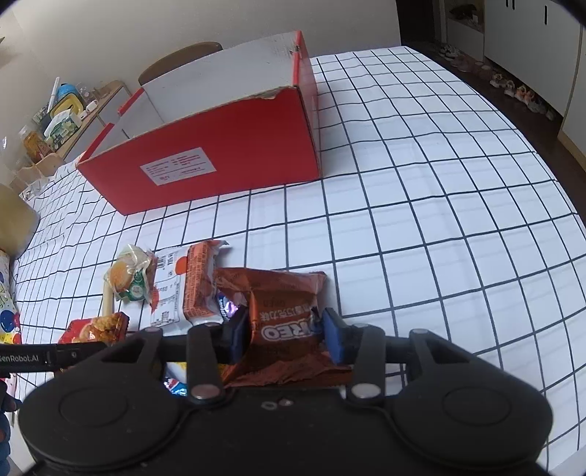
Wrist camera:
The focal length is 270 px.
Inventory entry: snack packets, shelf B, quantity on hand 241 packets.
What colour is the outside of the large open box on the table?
The outside of the box is red.
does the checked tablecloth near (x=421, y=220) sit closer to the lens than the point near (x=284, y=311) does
no
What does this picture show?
A black gripper is holding a shiny brown packet above a table with a white checked cloth, with other snack packets and an open red box nearby.
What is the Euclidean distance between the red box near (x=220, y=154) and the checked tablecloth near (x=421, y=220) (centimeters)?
19.0 centimetres
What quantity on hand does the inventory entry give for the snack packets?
241 packets
